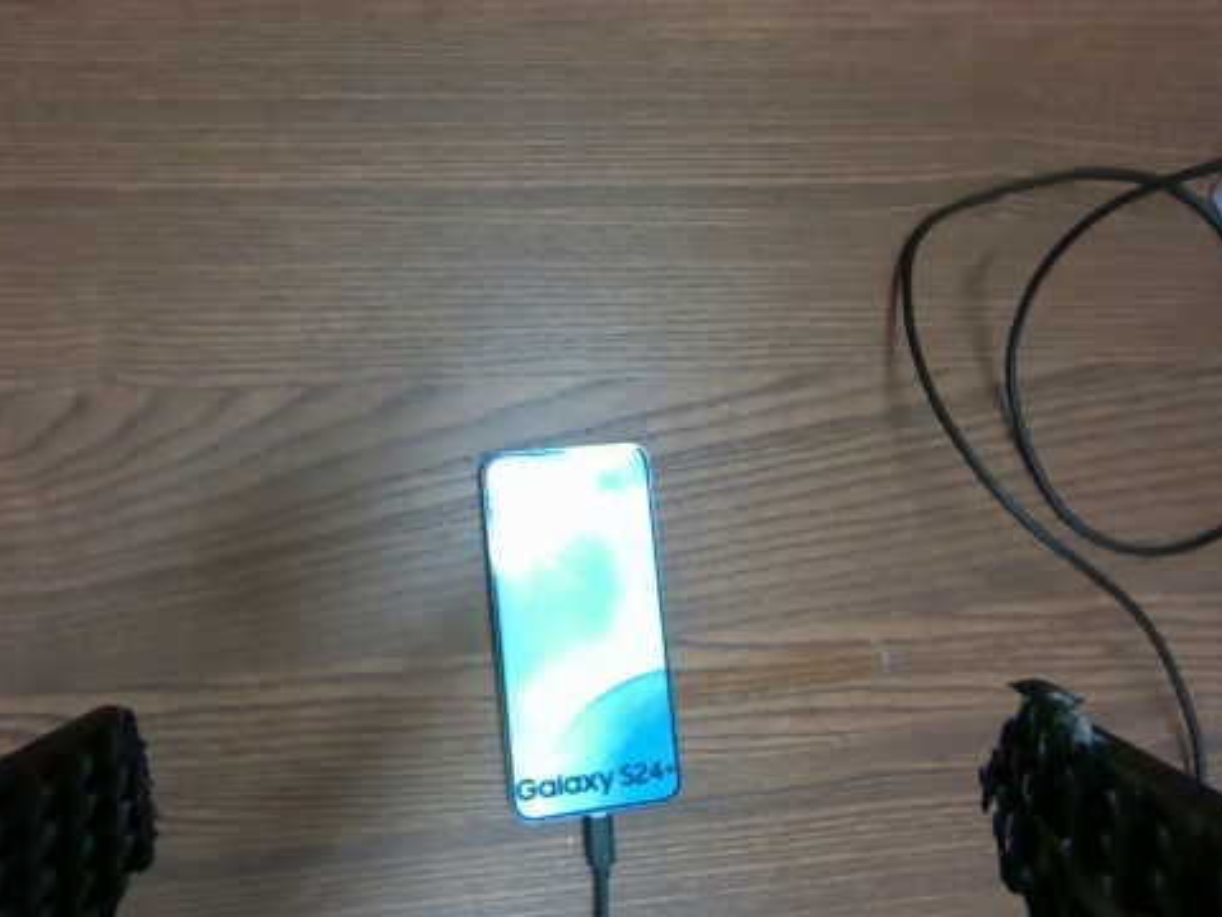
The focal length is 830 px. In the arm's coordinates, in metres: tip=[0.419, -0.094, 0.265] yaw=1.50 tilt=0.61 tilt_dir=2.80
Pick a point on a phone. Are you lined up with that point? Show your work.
Phone: pixel (586, 709)
Where the gripper would land if it went straight down: (426, 613)
Offset right in the image ≈ 0.069 m
Offset up in the image ≈ -0.041 m
Image right, in the arm's axes = (cos(yaw), sin(yaw)) = (cos(1.50), sin(1.50)) = (0.071, 0.997)
Image up, in the arm's axes = (-sin(yaw), cos(yaw)) = (-0.997, 0.071)
Move = offset right × image right + offset up × image up = 0.069 × (0.071, 0.997) + (-0.041) × (-0.997, 0.071) = (0.046, 0.066) m
New position = tip + move = (0.419, -0.094) + (0.046, 0.066) = (0.465, -0.028) m
Length of the move = √(0.046² + 0.066²) = 0.080 m
Lined up (within 0.02 m)? 0.080 ≥ 0.02, so no
